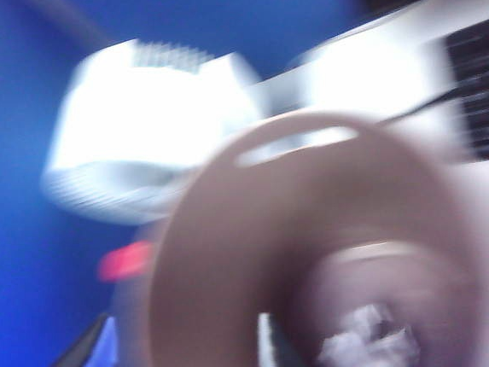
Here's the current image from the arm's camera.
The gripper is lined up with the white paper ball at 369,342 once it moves 14.1 centimeters to the right and 23.7 centimeters down.
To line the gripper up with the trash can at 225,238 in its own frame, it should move 1.0 centimeters to the right and 12.4 centimeters down.
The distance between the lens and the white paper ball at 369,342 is 35.6 centimeters.
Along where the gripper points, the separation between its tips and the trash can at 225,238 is 17.8 centimeters.
